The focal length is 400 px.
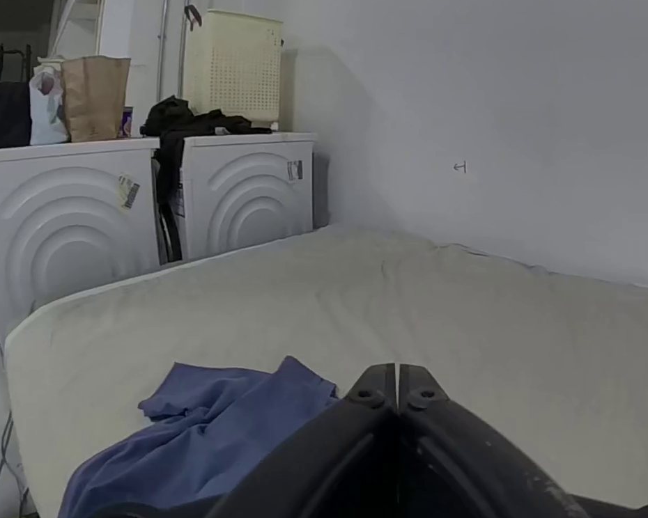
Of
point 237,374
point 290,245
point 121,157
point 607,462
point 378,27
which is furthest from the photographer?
point 378,27

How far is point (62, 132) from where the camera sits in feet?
3.170

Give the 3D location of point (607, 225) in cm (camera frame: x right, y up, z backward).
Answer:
(77.3, 6.9, -89.5)

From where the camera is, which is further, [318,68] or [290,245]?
[318,68]

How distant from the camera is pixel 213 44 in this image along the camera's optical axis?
134.9 centimetres

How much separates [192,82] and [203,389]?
1.341 metres

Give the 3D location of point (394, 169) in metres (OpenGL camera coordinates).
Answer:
(0.257, 0.328, -1.411)

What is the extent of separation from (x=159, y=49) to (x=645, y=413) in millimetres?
2286

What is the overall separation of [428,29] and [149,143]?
982mm

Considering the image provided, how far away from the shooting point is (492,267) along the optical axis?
3.269 feet

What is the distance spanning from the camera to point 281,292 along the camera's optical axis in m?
0.885

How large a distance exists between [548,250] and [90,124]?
54.63 inches

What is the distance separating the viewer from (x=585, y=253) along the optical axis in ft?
3.144

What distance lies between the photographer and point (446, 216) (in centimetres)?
128.9

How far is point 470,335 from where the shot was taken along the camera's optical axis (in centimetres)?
67.5

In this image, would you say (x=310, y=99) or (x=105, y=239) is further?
(x=310, y=99)

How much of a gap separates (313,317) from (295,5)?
61.67 inches

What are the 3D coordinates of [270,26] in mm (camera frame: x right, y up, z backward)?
(-264, 963, -1477)

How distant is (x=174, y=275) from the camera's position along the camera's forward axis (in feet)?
3.203

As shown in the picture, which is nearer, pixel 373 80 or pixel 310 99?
pixel 373 80

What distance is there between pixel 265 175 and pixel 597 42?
1166 millimetres

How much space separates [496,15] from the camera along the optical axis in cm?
96.9

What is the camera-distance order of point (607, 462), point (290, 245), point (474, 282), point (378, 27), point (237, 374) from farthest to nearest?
1. point (378, 27)
2. point (290, 245)
3. point (474, 282)
4. point (237, 374)
5. point (607, 462)
